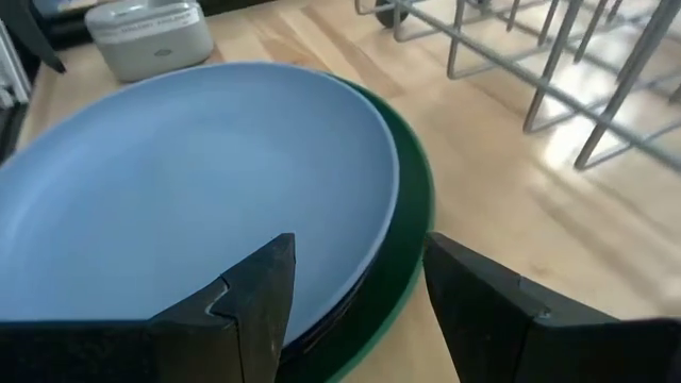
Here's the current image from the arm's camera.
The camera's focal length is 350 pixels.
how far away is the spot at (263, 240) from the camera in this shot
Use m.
About 0.166 m
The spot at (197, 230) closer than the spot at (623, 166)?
Yep
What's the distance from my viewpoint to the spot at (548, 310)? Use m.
About 0.060 m
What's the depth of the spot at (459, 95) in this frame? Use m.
About 0.291 m
